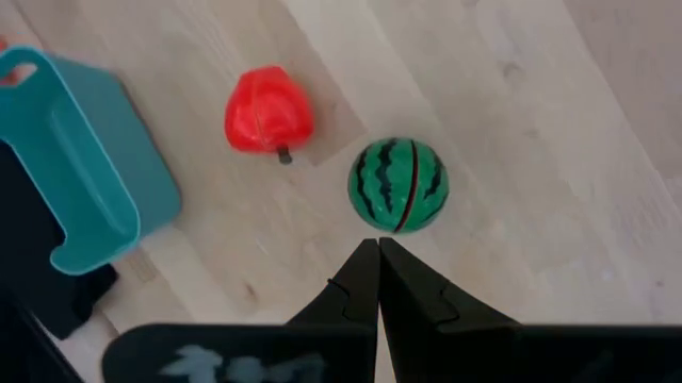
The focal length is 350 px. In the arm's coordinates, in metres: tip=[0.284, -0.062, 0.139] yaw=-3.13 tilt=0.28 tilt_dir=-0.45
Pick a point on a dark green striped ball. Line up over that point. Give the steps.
Dark green striped ball: at (399, 187)
Spot straight below the gripper: (401, 190)
Error right in the image ≈ -0.002 m
Error up in the image ≈ 0.001 m
Image right, in the arm's axes = (cos(yaw), sin(yaw)) = (cos(-3.13), sin(-3.13)) = (-1.000, -0.012)
Image up, in the arm's axes = (-sin(yaw), cos(yaw)) = (0.012, -1.000)
Move = error right × image right + error up × image up = -0.002 × (-1.000, -0.012) + 0.001 × (0.012, -1.000) = (0.002, -0.001) m
New position = tip + move = (0.284, -0.062) + (0.002, -0.001) = (0.286, -0.063) m
Distance to move = √(0.002² + (-0.001)²) = 0.002 m
Already lined up (within 0.02 m)? 0.002 < 0.02, so yes
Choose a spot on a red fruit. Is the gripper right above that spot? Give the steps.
Red fruit: at (269, 115)
Spot straight below the gripper: (401, 190)
Error right in the image ≈ -0.082 m
Error up in the image ≈ 0.040 m
Image right, in the arm's axes = (cos(yaw), sin(yaw)) = (cos(-3.13), sin(-3.13)) = (-1.000, -0.012)
Image up, in the arm's axes = (-sin(yaw), cos(yaw)) = (0.012, -1.000)
Move = error right × image right + error up × image up = -0.082 × (-1.000, -0.012) + 0.040 × (0.012, -1.000) = (0.082, -0.039) m
New position = tip + move = (0.284, -0.062) + (0.082, -0.039) = (0.366, -0.101) m
Distance to move = √(0.082² + (-0.039)²) = 0.091 m
Lined up (within 0.02 m)? 0.091 ≥ 0.02, so no
